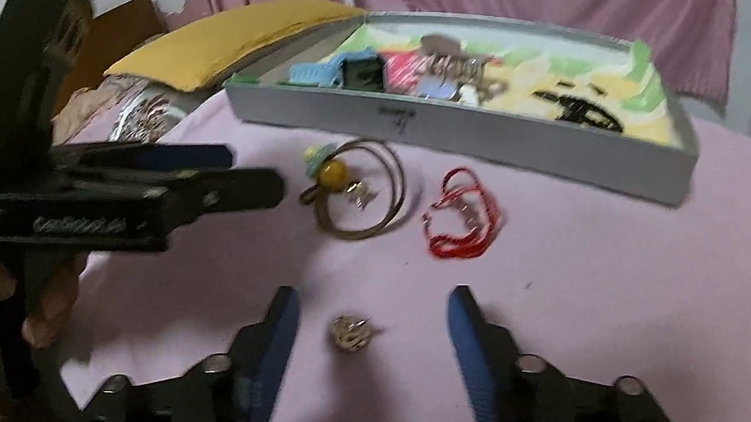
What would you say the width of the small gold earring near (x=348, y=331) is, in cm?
~1.7 cm.
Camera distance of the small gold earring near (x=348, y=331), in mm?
~137 mm.
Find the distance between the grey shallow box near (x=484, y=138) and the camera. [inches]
~7.6 in.
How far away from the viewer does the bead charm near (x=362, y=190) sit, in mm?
~192 mm.
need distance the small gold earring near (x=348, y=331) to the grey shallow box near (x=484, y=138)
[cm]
~12.7 cm.
